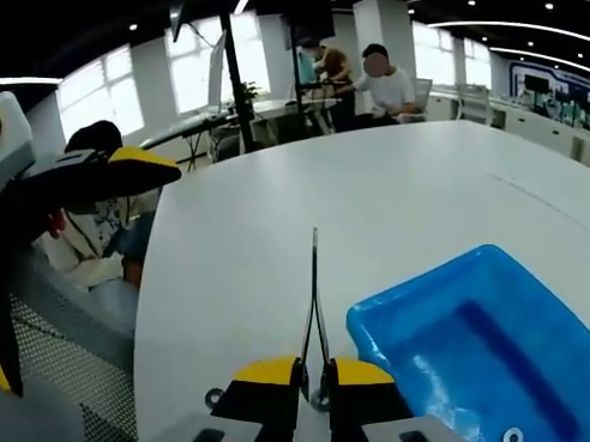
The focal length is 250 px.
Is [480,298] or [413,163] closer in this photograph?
[480,298]

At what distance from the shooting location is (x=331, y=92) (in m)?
2.198

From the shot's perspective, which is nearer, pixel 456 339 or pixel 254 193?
pixel 456 339

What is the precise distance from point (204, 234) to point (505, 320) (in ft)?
1.077

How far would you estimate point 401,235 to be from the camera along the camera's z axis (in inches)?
9.74

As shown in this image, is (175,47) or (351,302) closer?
(351,302)

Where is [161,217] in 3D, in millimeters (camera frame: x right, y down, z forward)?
(-225, -9, 386)

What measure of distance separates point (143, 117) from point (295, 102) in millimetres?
2927

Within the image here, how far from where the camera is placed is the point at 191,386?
0.137 metres

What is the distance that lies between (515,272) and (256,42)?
4.589 metres

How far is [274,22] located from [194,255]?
15.239 ft

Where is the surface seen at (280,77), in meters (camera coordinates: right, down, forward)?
(-0.291, -2.475, 3.857)

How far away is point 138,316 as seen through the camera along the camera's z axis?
0.650 feet

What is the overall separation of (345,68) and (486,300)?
99.17 inches

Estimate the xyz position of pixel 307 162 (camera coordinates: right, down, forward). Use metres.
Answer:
(0.024, -0.116, 0.493)

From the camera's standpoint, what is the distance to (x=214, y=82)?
27.10 inches

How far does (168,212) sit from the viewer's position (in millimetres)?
395

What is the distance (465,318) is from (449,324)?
0.015 metres

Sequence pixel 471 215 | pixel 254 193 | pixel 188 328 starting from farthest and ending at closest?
1. pixel 254 193
2. pixel 471 215
3. pixel 188 328

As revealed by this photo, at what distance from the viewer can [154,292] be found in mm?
226

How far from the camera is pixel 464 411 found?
89mm

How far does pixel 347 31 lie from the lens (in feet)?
11.984

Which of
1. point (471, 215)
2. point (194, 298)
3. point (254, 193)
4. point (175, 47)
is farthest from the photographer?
point (175, 47)
